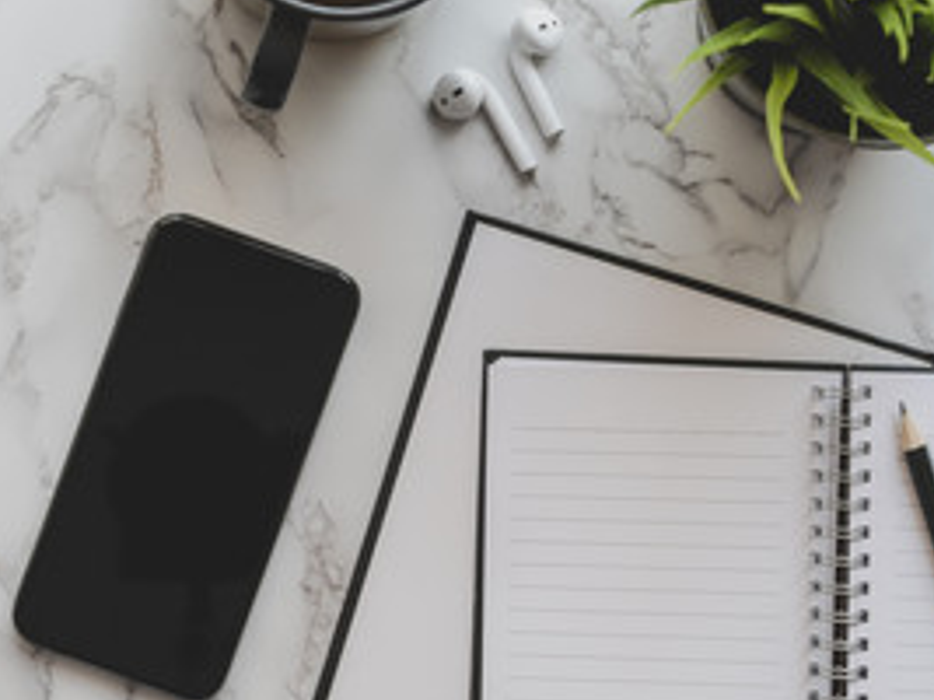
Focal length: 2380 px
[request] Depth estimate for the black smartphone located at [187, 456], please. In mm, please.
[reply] 752
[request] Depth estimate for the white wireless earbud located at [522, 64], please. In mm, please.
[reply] 751
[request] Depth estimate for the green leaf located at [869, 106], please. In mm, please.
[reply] 668
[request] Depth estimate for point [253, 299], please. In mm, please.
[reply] 751
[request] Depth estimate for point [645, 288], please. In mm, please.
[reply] 750
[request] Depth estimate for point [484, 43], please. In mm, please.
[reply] 754
